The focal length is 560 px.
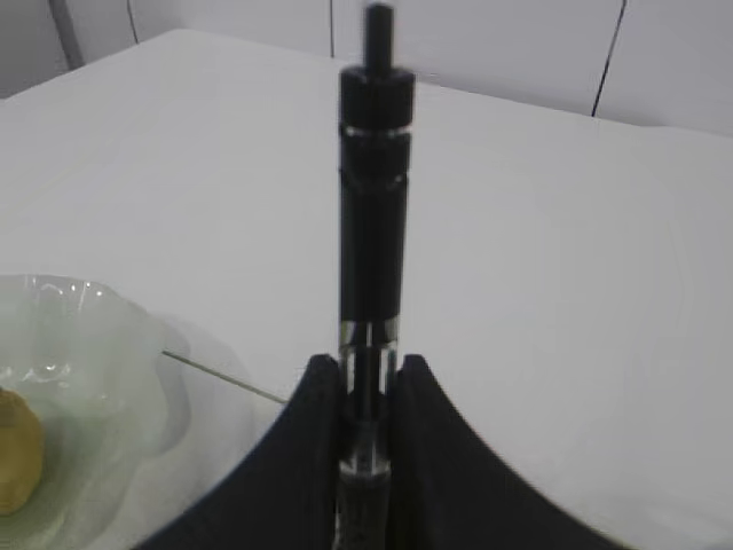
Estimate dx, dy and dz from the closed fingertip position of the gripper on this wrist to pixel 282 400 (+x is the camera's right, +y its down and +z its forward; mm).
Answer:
(-58, 74, 262)

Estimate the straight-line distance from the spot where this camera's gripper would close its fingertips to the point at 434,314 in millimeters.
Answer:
334

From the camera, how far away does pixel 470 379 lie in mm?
398

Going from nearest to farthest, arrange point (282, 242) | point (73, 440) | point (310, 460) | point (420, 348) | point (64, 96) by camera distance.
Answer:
point (310, 460), point (73, 440), point (420, 348), point (282, 242), point (64, 96)

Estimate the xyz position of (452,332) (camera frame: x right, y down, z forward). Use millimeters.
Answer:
(65, 61, 434)

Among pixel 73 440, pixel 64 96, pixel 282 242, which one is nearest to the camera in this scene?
pixel 73 440

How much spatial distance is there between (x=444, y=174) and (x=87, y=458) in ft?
1.421

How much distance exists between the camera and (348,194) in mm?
90

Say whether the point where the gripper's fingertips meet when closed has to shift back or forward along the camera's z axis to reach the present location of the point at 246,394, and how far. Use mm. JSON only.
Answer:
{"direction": "forward", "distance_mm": 265}

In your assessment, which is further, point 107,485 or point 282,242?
point 282,242

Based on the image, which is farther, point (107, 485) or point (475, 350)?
point (475, 350)

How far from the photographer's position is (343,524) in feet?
0.407

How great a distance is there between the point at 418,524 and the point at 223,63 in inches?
34.61

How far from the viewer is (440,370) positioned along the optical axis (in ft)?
1.326

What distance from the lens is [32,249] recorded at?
504 mm

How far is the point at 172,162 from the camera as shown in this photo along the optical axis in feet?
2.060

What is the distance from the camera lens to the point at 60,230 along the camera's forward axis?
526mm

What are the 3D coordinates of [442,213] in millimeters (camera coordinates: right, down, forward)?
(74, -40, 562)

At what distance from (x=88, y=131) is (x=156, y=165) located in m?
0.126

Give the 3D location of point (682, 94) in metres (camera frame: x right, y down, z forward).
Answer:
(0.392, -0.199, 0.711)

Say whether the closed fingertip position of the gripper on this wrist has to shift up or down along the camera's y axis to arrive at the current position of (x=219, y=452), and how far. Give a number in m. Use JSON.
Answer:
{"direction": "down", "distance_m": 0.098}

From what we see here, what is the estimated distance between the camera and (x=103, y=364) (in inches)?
15.05

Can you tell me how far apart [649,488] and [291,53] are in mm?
783

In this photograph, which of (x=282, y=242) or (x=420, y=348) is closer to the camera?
(x=420, y=348)

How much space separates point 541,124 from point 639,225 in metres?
0.224

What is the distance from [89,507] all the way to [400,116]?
0.328 meters

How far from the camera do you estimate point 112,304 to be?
387 millimetres
